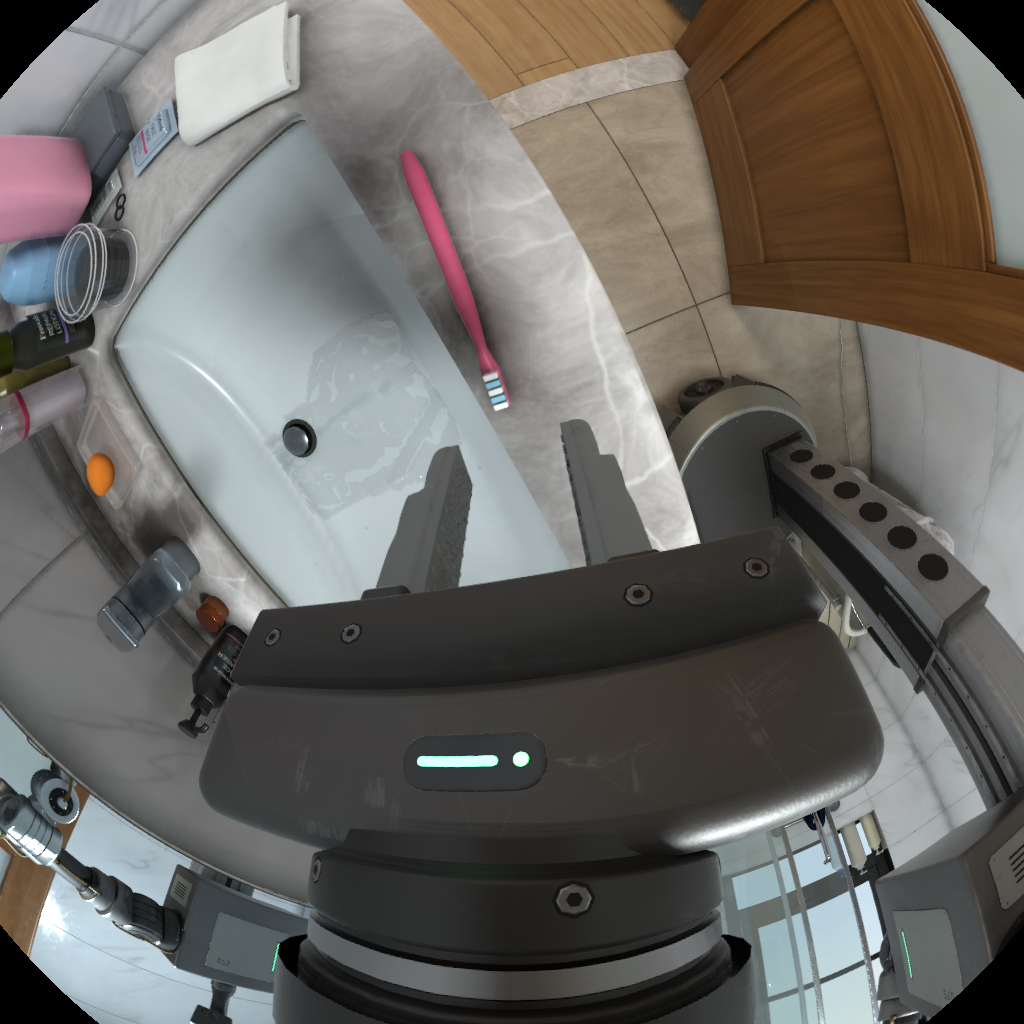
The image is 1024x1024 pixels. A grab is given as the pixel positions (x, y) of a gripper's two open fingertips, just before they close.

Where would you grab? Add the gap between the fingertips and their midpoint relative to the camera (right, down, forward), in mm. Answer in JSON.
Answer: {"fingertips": [[428, 284], [482, 263]], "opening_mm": 35, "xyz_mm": [-34, -143, 206]}

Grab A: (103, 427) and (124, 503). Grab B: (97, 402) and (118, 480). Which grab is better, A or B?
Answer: A

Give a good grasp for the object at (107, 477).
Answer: [[105, 440], [116, 491]]

